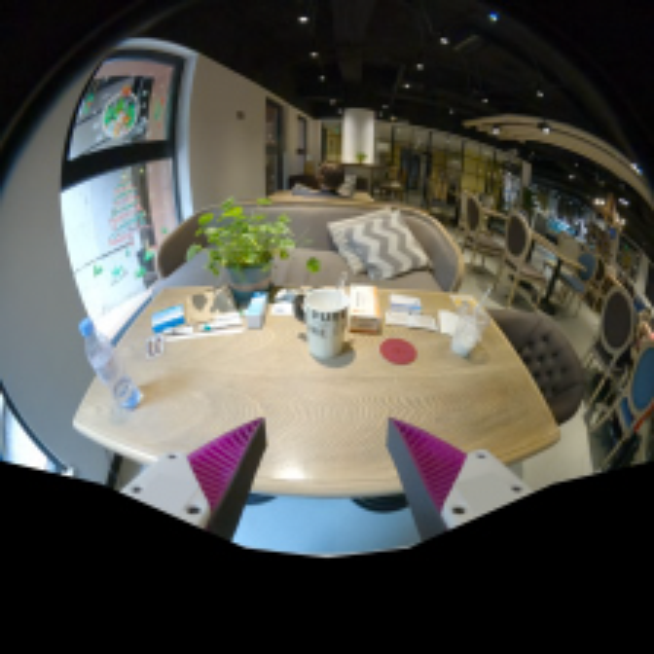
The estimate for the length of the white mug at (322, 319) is 14.6 cm.
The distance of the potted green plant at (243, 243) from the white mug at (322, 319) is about 32.0 cm.
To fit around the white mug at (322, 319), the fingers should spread 8.2 cm.
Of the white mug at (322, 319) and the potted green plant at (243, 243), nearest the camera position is the white mug.
